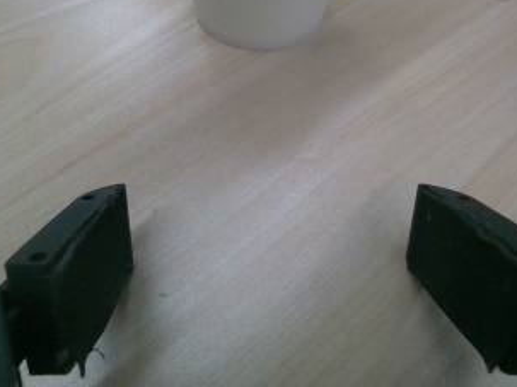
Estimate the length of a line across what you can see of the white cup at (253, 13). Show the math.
Actual size ≈ 5.0 cm
Opposite edges: (197, 13), (323, 13)
Apparent size = 323 - 197 = 126 px
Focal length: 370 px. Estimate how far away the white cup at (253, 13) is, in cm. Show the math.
Distance from the camera = focal length × actual size / apparent size = 370 × 5.0 / 126 = 14.7 cm
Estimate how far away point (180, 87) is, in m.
0.139
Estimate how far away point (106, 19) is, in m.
0.156
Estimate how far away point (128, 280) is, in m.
0.104
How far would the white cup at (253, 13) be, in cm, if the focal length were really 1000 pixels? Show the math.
Distance from the camera = focal length × actual size / apparent size = 1000 × 5.0 / 126 = 39.7 cm
